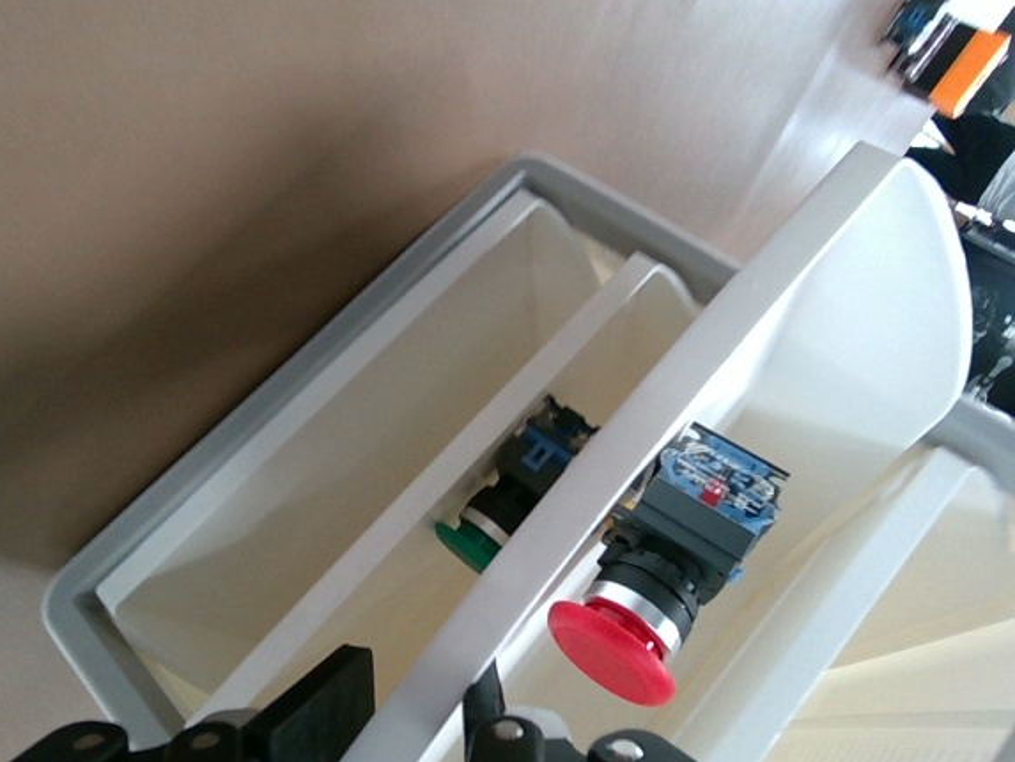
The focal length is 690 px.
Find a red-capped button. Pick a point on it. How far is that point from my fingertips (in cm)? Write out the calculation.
Where the fingertips would meet: at (410, 676), depth ≈ 16.4 cm
Red-capped button: at (608, 640), depth ≈ 16.5 cm
Ahead = object depth - fingertip depth = 16.5 - 16.4 = 0.1 cm
Right of the fingertips ≈ 4.8 cm
Down from the fingertips ≈ -0.8 cm
Distance = sqrt(ahead^2 + right^2 + down^2) = sqrt(0.1^2 + 4.8^2 + (-0.8)^2) = 4.9 cm
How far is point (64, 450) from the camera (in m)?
0.23
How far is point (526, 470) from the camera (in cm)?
28.1
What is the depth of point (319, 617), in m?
0.24
